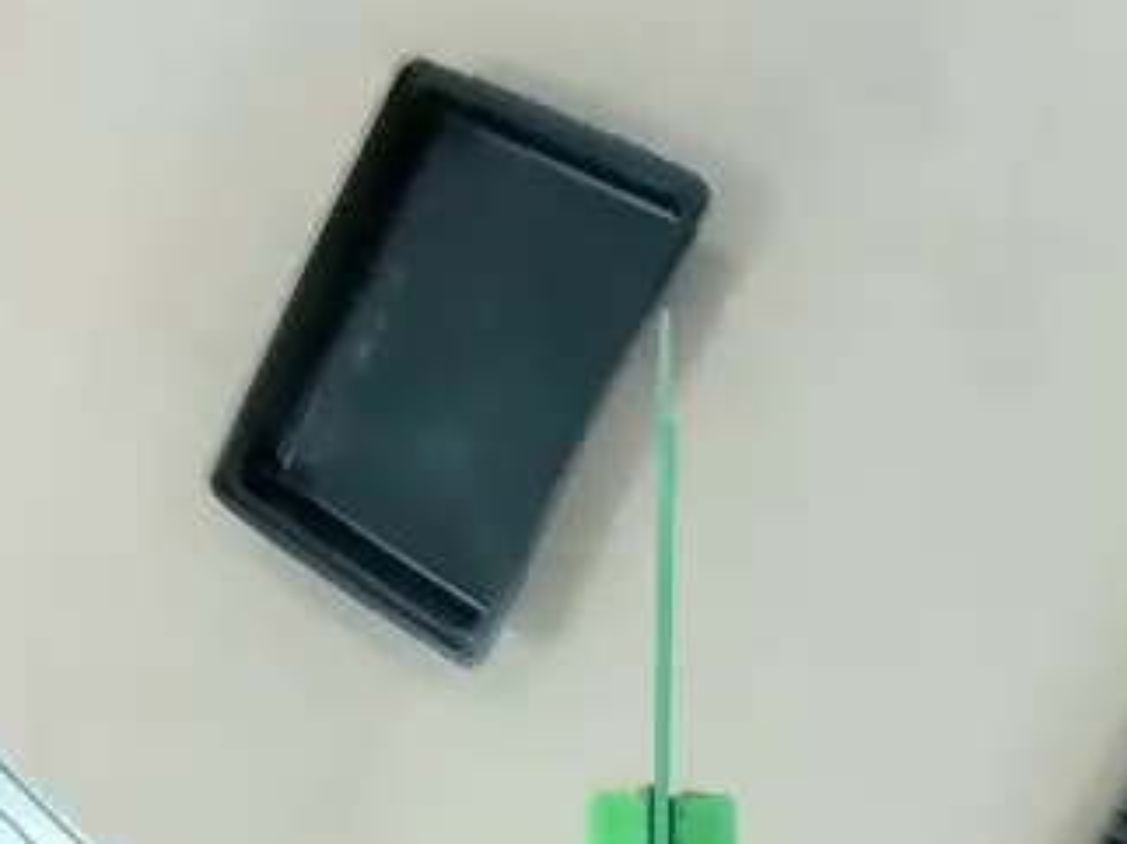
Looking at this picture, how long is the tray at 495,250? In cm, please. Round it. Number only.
19

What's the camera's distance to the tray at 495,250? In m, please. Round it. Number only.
0.47

